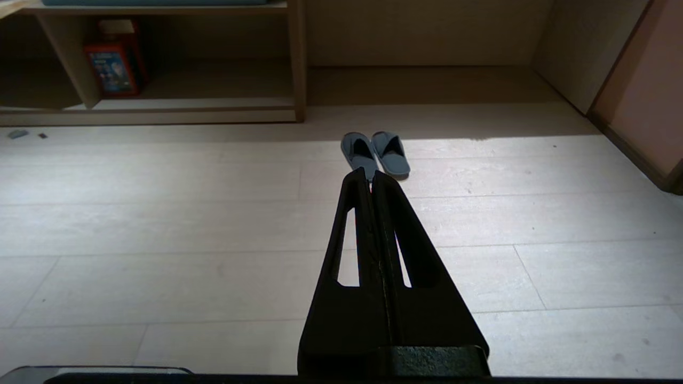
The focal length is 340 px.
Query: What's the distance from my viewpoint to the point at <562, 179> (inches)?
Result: About 45.1 inches.
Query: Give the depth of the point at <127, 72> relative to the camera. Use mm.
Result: About 1326 millimeters.
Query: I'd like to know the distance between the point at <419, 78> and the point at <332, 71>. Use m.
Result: About 0.435 meters.
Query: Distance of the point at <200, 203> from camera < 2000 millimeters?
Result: Yes.
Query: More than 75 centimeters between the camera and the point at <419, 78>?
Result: Yes.
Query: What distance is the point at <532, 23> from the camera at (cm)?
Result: About 166.6 centimeters.
